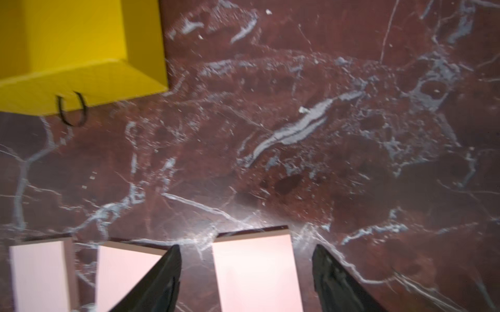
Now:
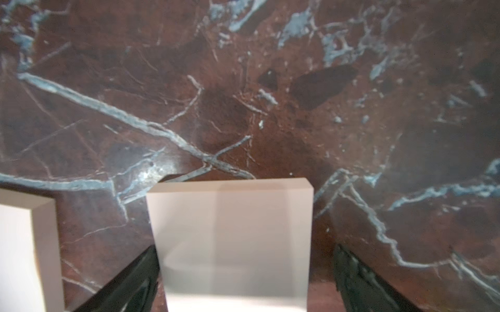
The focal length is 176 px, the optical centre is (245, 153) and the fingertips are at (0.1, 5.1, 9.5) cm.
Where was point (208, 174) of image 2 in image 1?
[241, 231]
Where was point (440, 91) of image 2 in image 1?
[346, 179]
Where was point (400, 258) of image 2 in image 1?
[361, 277]
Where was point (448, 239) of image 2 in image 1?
[387, 261]
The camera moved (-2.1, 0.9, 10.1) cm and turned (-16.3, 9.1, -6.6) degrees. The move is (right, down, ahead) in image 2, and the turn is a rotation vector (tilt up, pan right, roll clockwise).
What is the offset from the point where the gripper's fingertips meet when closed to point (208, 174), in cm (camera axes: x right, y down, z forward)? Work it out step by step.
Same point in image 1: (241, 231)
Lens distortion: small
Corrected for the turn = (241, 231) rotated by (16.3, -9.1, 6.6) degrees = (208, 175)
Shift in y = 175 - 174 = 1 px, too small to triangulate
Depth by eye: about 9.0 cm
Right of the camera = (x - centre x) * depth / focal length = (208 - 245) * 9.0 / 176 = -1.9 cm
Down from the camera = (y - centre y) * depth / focal length = (174 - 153) * 9.0 / 176 = 1.1 cm
From the fingertips = (right, down, depth) - fingertips = (-1.9, 1.1, 9.0) - (0.1, 5.1, 9.5) = (-2.0, -4.0, -0.5) cm
Would closing now pinch that exact spot? no
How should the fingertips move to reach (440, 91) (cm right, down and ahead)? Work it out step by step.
Same point in image 1: (346, 179)
Lens distortion: small
Corrected for the turn = (346, 179) rotated by (16.3, -9.1, 6.6) degrees = (310, 138)
Shift in x = 310 - 440 = -130 px
Pixels from centre = 310 - 245 = 65 px
Depth = (focal length * move right - pixels from centre * move ahead) / shift = (176 * (-2.1) - 65 * 10.1) / (-130) = (-369.6 - 656.5) / (-130) = -1026.1 / (-130) = 7.9 cm
Right of the camera: about 8.8 cm
Down from the camera: about -2.6 cm
From the fingertips = (right, down, depth) - fingertips = (8.8, -2.6, 7.9) - (0.1, 5.1, 9.5) = (8.7, -7.7, -1.6) cm
Would closing now pinch that exact spot? no
